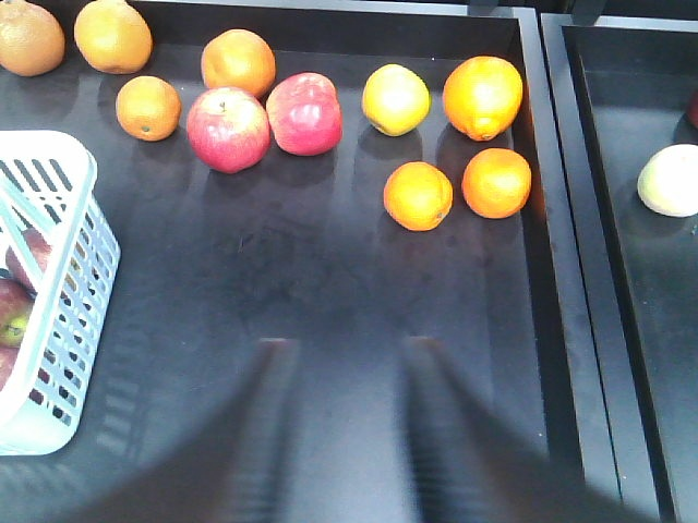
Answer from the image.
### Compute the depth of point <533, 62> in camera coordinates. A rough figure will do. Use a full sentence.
The distance between the camera and point <533, 62> comes out to 66cm.

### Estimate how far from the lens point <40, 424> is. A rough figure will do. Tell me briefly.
In camera coordinates, point <40, 424> has a depth of 43cm.

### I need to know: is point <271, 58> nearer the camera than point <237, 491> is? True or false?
false

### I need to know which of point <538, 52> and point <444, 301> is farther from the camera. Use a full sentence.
From the camera's viewpoint, the farther of point <538, 52> and point <444, 301> is point <538, 52>.

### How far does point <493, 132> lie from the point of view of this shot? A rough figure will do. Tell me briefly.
The z-distance from the camera to point <493, 132> is 64cm.

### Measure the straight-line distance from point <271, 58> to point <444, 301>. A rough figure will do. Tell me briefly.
Going straight from point <271, 58> to point <444, 301> covers 37cm.

